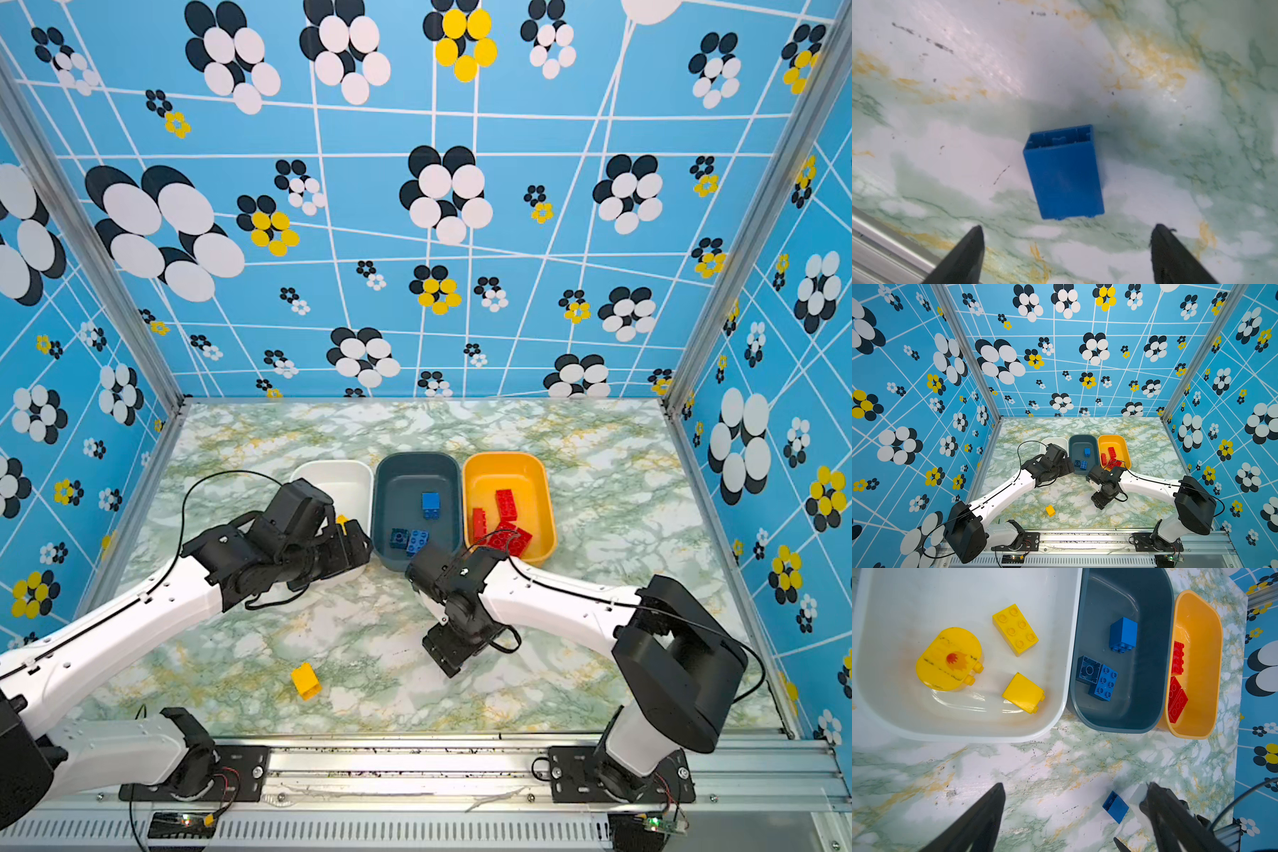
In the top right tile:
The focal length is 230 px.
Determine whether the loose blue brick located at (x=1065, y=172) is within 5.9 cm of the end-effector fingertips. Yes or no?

Yes

